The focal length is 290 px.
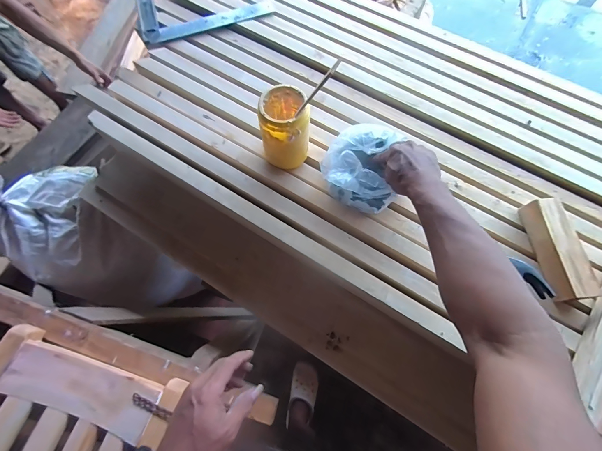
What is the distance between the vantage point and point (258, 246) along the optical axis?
671 millimetres

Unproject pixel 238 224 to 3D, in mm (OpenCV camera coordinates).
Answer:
(-146, -1, 674)

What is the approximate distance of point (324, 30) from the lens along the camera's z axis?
760mm

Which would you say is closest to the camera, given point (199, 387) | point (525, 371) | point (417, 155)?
point (525, 371)

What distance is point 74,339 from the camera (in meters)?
0.603

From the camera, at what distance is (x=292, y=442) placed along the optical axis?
1.141m

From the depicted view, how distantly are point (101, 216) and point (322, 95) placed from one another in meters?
0.649

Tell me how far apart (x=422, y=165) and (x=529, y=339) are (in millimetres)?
289

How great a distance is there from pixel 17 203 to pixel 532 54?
2900mm

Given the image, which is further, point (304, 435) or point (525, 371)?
point (304, 435)

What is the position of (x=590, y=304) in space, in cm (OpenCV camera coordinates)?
(52.8, 14.4, 52.6)

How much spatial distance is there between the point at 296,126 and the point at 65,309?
0.679 m

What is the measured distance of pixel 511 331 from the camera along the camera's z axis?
280 mm

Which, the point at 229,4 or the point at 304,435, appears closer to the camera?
the point at 229,4

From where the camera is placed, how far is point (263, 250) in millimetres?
670

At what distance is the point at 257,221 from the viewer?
57.6 centimetres

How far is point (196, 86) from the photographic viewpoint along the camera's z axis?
0.766m

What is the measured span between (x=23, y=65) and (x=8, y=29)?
5.72 inches

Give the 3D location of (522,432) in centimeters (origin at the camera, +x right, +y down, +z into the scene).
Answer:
(15.8, 14.7, 20.5)

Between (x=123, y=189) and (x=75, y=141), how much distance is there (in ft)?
2.576

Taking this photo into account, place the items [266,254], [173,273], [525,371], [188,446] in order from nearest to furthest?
1. [525,371]
2. [188,446]
3. [266,254]
4. [173,273]

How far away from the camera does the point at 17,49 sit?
1327 millimetres

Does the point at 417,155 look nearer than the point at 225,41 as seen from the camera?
Yes
